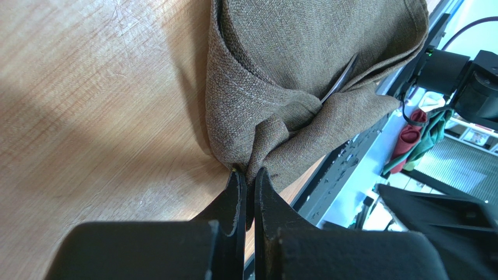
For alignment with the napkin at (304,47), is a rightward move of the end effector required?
yes
